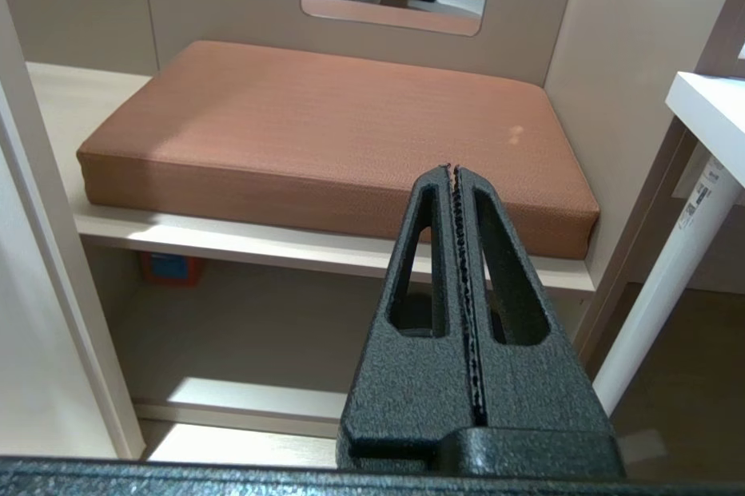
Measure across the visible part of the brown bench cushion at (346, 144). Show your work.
Physical span ≈ 64.5 cm
Endpoints: (108, 117), (582, 172)
Span in the image = sqrt((582 - 108)^2 + (172 - 117)^2) = 477 px
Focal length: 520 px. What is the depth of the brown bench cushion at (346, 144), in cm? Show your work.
Depth = focal length * physical span / span in the image = 520 * 64.5 / 477 = 70.3 cm
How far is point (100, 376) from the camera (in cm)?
65.4
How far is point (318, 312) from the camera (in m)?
0.982
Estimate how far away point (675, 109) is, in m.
0.479
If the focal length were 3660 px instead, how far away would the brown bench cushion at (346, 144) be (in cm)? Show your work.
Depth = focal length * physical span / span in the image = 3660 * 64.5 / 477 = 494.9 cm
